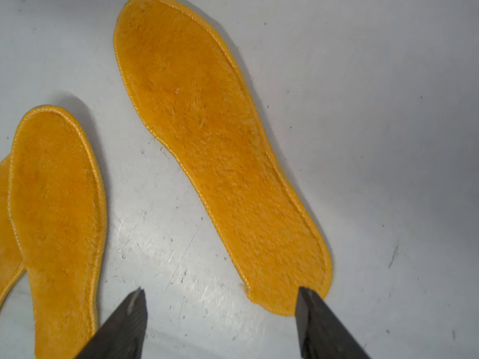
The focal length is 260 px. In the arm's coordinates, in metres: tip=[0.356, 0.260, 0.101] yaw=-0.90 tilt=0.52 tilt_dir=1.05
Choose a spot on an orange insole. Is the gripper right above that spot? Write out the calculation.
Orange insole: at (180, 70)
Spot straight below the gripper: (248, 241)
Error right in the image: about -0.050 m
Error up in the image: about 0.111 m
Image right, in the arm's axes = (cos(yaw), sin(yaw)) = (cos(-0.90), sin(-0.90)) = (0.622, -0.783)
Image up, in the arm's axes = (-sin(yaw), cos(yaw)) = (0.783, 0.622)
Move = error right * image right + error up * image up = -0.050 * (0.622, -0.783) + 0.111 * (0.783, 0.622) = (0.056, 0.108) m
New position = tip + move = (0.356, 0.260) + (0.056, 0.108) = (0.412, 0.368) m
Length of the move = sqrt(0.056^2 + 0.108^2) = 0.122 m
Lined up (within 0.02 m)? 0.122 >= 0.02, so no
